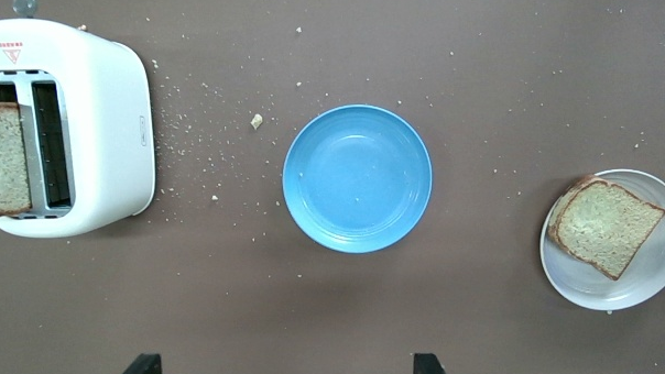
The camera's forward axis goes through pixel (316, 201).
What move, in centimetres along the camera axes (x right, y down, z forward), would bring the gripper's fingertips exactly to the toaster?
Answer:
(-22.7, -17.7, 25.8)
